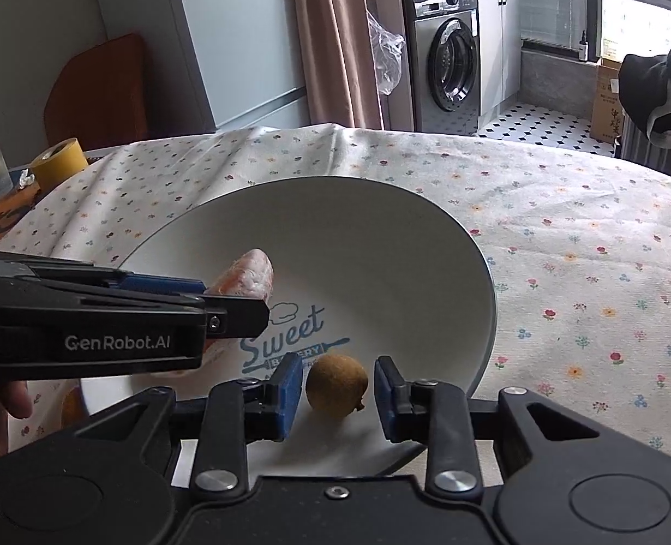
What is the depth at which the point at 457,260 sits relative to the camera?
19.5 centimetres

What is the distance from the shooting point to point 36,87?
3.070ft

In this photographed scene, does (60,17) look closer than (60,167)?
No

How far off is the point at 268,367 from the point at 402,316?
0.238 feet

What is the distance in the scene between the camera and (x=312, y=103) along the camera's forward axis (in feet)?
3.735

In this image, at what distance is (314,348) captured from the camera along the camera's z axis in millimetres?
203

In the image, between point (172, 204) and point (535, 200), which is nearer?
point (535, 200)

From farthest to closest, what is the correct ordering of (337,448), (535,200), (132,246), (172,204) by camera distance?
1. (172,204)
2. (132,246)
3. (535,200)
4. (337,448)

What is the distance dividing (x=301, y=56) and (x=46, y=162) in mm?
845

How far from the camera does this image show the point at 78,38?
38.11 inches

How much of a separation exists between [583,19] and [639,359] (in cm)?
268.4

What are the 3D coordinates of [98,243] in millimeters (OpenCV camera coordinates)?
(-215, -25, 324)

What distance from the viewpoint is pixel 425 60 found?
4.728 feet

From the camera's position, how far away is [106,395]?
162mm

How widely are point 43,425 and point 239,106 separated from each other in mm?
956

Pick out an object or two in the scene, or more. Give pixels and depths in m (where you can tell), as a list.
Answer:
- yellow tape roll (60, 162): 0.432 m
- white plate (480, 282): 0.175 m
- small brown round fruit (337, 385): 0.140 m
- pinkish peeled citrus segment (253, 267)

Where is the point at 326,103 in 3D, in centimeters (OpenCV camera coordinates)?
(-2.7, -50.9, 115.3)

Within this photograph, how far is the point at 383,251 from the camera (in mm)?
231
